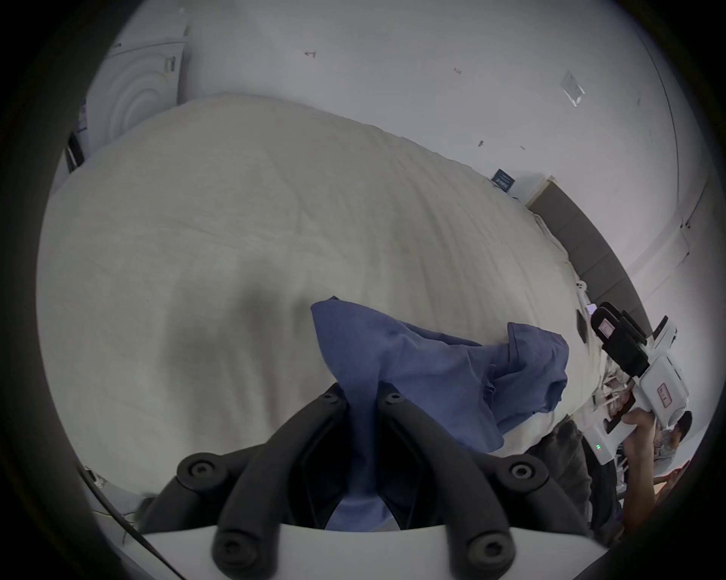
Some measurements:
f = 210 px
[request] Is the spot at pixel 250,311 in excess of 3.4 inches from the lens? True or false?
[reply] True
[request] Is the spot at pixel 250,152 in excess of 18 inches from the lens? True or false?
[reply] False
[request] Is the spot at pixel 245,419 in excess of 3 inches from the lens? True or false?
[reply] True
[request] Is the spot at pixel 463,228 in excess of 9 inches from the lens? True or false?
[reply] True
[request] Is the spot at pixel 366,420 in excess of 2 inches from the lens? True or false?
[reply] True
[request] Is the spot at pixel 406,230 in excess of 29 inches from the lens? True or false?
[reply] False
